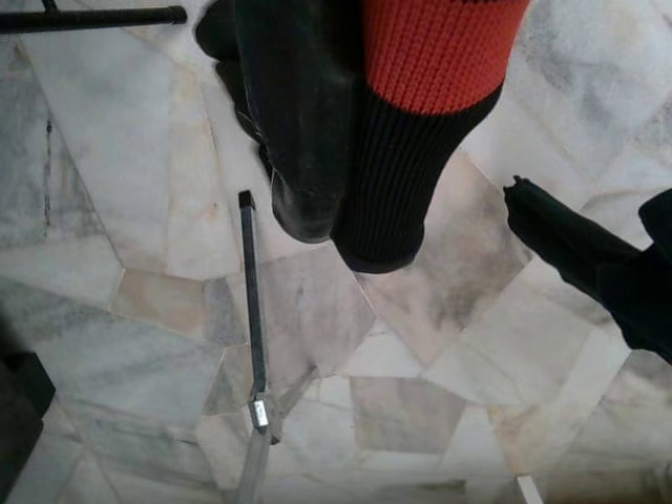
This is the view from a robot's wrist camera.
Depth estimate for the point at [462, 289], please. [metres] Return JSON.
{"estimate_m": 0.829}
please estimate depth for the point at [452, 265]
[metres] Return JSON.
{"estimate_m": 0.804}
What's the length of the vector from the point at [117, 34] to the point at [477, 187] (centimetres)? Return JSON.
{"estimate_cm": 62.2}
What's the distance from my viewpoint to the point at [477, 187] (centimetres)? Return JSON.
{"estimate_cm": 73.2}
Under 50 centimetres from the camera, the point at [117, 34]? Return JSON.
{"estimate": false}
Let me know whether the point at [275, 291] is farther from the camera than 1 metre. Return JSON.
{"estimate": false}
